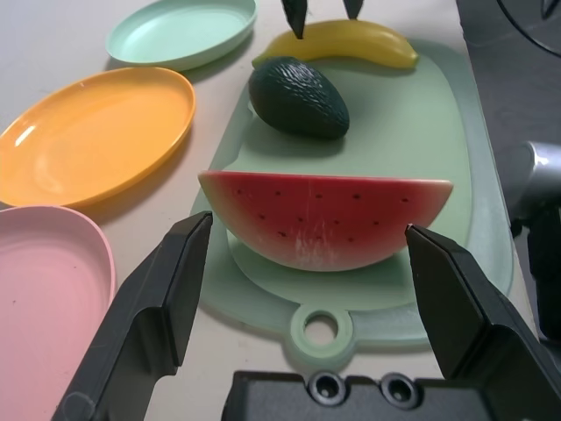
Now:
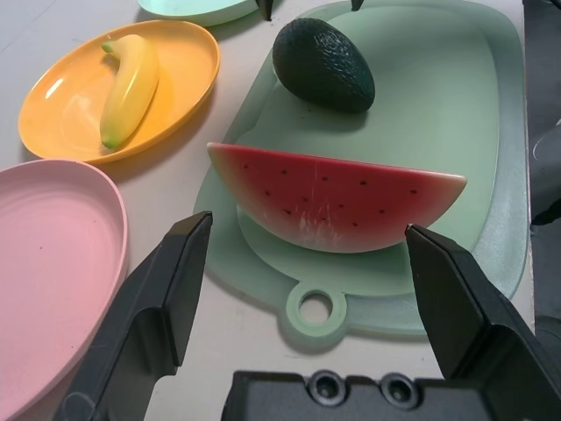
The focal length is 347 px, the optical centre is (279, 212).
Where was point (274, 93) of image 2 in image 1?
[252, 128]
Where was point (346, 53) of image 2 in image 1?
[320, 85]
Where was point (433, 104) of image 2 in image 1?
[403, 127]
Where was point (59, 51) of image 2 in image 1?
[27, 102]
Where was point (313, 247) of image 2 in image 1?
[310, 268]
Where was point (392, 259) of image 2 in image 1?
[389, 271]
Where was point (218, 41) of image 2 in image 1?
[193, 84]
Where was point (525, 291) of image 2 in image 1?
[519, 290]
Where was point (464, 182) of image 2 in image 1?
[450, 187]
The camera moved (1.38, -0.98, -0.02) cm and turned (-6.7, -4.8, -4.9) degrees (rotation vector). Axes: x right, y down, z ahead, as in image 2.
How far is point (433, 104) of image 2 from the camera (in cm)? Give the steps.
Same point in image 1: (403, 127)
Lens distortion: small
Corrected for the turn = (403, 127) rotated by (6.7, 4.8, 4.9) degrees = (451, 92)
Disparity in x = 451 - 433 = 18 px
Pixels from centre = 451 - 279 = 172 px
Depth = (focal length · move right - pixels from centre · move ahead) / disparity = (347 · 1.38 - 172 · (-0.02)) / 18 = (478.86 - (-3.44)) / 18 = 482.3 / 18 = 26.8 cm
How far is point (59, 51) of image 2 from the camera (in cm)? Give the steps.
Same point in image 1: (27, 102)
Lens distortion: small
Corrected for the turn = (27, 102) rotated by (6.7, 4.8, 4.9) degrees = (70, 43)
Disparity in x = 70 - 59 = 11 px
Pixels from centre = 70 - 279 = -209 px
Depth = (focal length · move right - pixels from centre · move ahead) / disparity = (347 · 1.38 - (-209) · (-0.02)) / 11 = (478.86 - 4.18) / 11 = 474.68 / 11 = 43.2 cm
